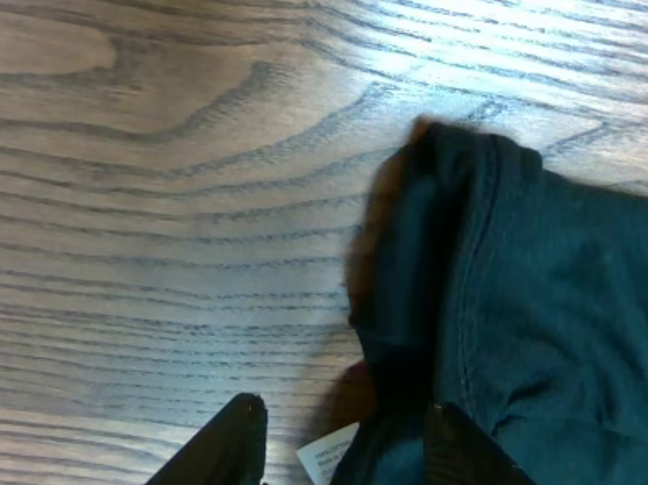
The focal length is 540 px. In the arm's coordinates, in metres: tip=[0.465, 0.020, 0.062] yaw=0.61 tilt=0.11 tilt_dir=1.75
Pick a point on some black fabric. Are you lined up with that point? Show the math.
Black fabric: at (637, 330)
Going straight down, the gripper lands at: (336, 267)
Error right in the picture ≈ 0.092 m
Error up in the picture ≈ -0.019 m
Picture right, in the arm's axes = (cos(yaw), sin(yaw)) = (cos(0.61), sin(0.61)) = (0.820, 0.573)
Picture up, in the arm's axes = (-sin(yaw), cos(yaw)) = (-0.573, 0.820)
Move = error right × picture right + error up × picture up = 0.092 × (0.820, 0.573) + (-0.019) × (-0.573, 0.820) = (0.086, 0.037) m
New position = tip + move = (0.465, 0.020) + (0.086, 0.037) = (0.551, 0.057) m
Length of the move = √(0.086² + 0.037²) = 0.094 m
Lined up (within 0.02 m)? 0.094 ≥ 0.02, so no
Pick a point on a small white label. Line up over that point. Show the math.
Small white label: at (320, 454)
Going straight down, the gripper lands at: (336, 267)
Error right in the picture ≈ -0.006 m
Error up in the picture ≈ -0.073 m
Picture right, in the arm's axes = (cos(yaw), sin(yaw)) = (cos(0.61), sin(0.61)) = (0.820, 0.573)
Picture up, in the arm's axes = (-sin(yaw), cos(yaw)) = (-0.573, 0.820)
Move = error right × picture right + error up × picture up = -0.006 × (0.820, 0.573) + (-0.073) × (-0.573, 0.820) = (0.037, -0.063) m
New position = tip + move = (0.465, 0.020) + (0.037, -0.063) = (0.502, -0.043) m
Length of the move = √(0.037² + (-0.063)²) = 0.073 m
Already lined up (within 0.02 m)? 0.073 ≥ 0.02, so no
